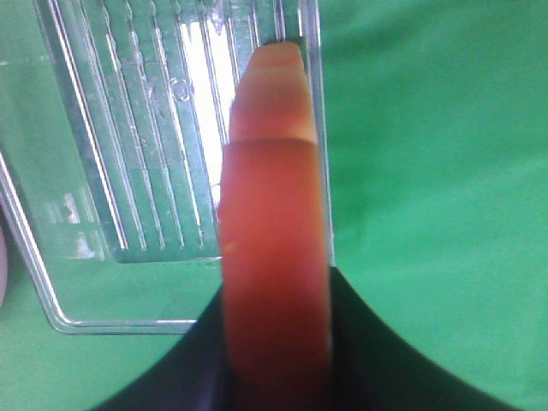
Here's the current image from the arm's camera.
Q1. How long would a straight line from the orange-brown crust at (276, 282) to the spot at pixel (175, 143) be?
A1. around 14.8 cm

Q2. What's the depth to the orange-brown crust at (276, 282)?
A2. around 7.7 cm

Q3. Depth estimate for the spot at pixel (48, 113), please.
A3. around 21.1 cm

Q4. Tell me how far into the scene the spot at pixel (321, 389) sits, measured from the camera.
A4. around 7.8 cm

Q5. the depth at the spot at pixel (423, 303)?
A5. around 23.5 cm

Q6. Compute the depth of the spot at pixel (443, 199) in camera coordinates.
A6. around 21.0 cm

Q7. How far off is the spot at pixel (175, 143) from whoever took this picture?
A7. around 21.0 cm

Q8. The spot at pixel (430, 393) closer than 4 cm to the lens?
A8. nope

